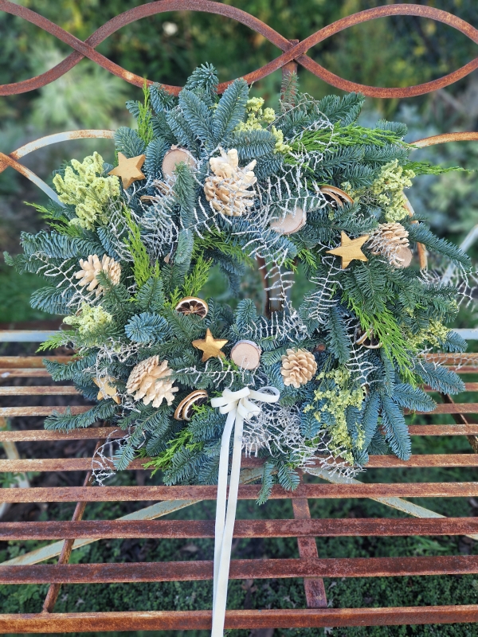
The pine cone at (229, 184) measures 5 centimetres across.
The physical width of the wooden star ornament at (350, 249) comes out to 5 centimetres.
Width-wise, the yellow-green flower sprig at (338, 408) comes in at 6 centimetres.
